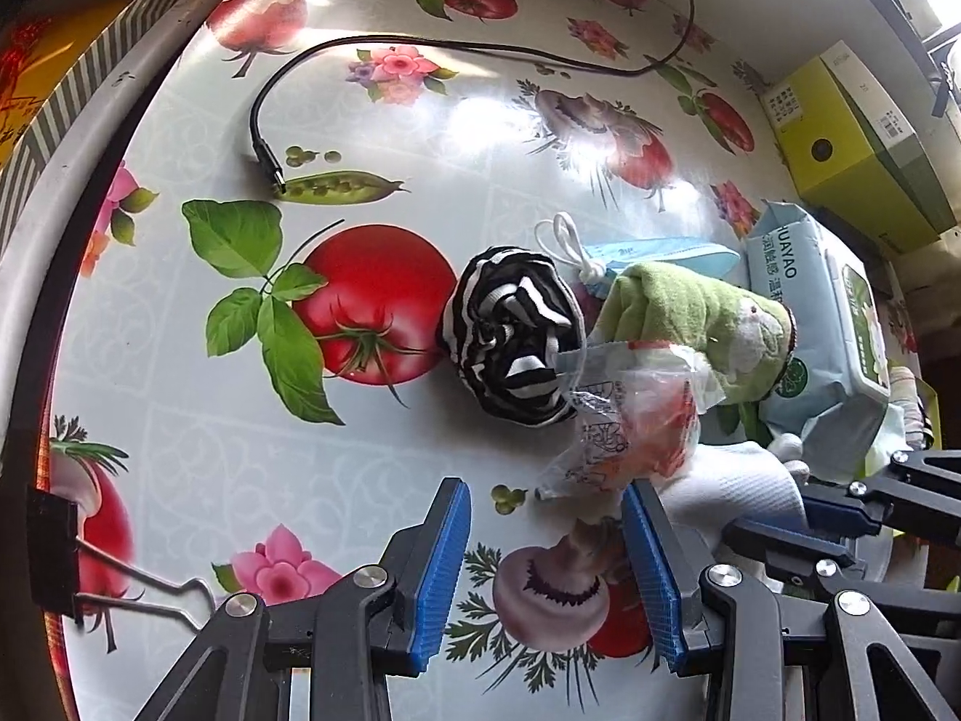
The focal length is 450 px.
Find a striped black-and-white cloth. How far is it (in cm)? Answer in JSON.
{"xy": [510, 314], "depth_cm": 16.3}
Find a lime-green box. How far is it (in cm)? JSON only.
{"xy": [858, 160], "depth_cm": 29.9}
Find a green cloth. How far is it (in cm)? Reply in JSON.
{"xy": [745, 333], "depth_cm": 19.5}
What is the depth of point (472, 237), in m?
0.190
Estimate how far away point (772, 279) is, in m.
0.251
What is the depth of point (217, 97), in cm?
13.3
